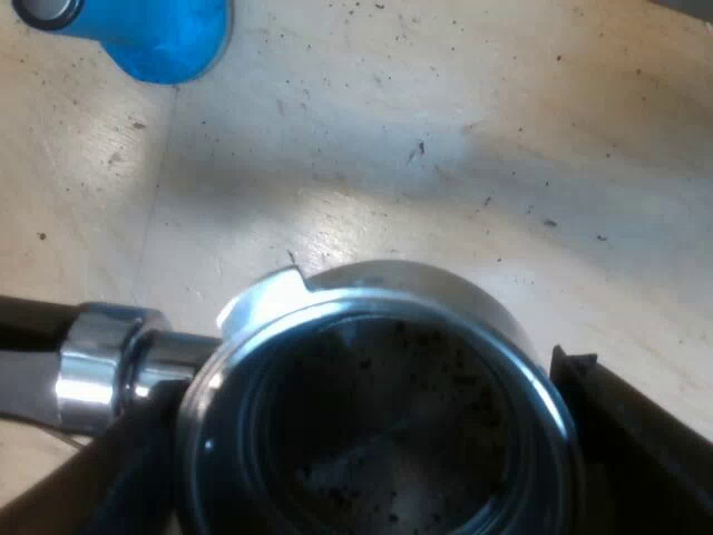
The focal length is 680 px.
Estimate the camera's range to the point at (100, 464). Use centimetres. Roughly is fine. 8 cm
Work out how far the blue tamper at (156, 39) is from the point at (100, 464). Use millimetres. 184 mm
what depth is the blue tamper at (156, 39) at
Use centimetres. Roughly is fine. 23 cm
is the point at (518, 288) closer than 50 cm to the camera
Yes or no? Yes
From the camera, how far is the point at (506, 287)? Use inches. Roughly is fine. 10 in
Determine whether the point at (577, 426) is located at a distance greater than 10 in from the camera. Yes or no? No
